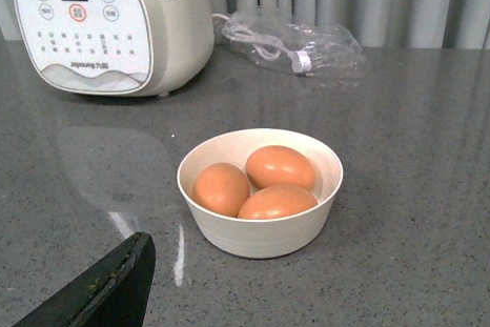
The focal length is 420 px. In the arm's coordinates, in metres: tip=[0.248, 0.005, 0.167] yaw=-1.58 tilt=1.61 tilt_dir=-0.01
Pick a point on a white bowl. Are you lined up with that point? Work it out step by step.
White bowl: at (259, 224)
Going straight down, the gripper lands: below the picture
Offset right in the picture ≈ -0.024 m
Offset up in the picture ≈ 0.128 m
Picture right, in the arm's axes = (cos(yaw), sin(yaw)) = (cos(-1.58), sin(-1.58)) = (-0.009, -1.000)
Picture up, in the arm's axes = (-sin(yaw), cos(yaw)) = (1.000, -0.009)
Move = offset right × picture right + offset up × picture up = -0.024 × (-0.009, -1.000) + 0.128 × (1.000, -0.009) = (0.128, 0.023) m
New position = tip + move = (0.248, 0.005) + (0.128, 0.023) = (0.376, 0.028) m
Distance to move = √(0.128² + 0.023²) = 0.130 m
Lined up (within 0.02 m)? 0.130 ≥ 0.02, so no
